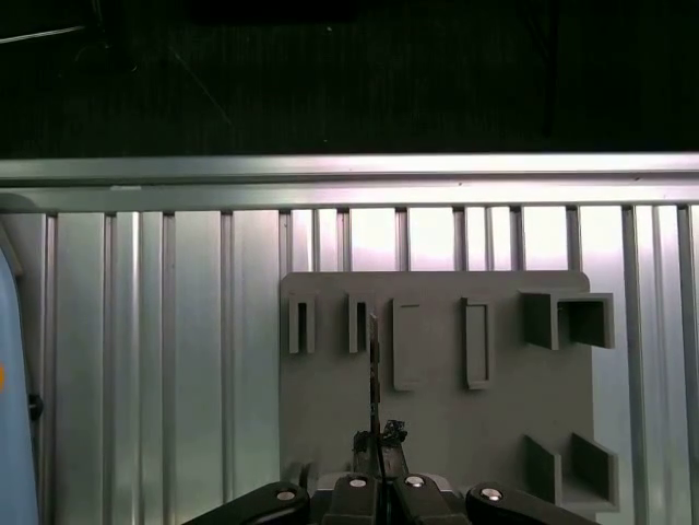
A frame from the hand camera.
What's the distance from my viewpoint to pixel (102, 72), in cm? 111.6 cm
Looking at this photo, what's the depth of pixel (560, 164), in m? 0.299 m
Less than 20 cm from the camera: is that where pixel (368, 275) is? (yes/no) no
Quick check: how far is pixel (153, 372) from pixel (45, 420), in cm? 7.9 cm
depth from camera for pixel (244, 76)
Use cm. 112.3 cm
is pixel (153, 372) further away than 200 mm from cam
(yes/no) yes
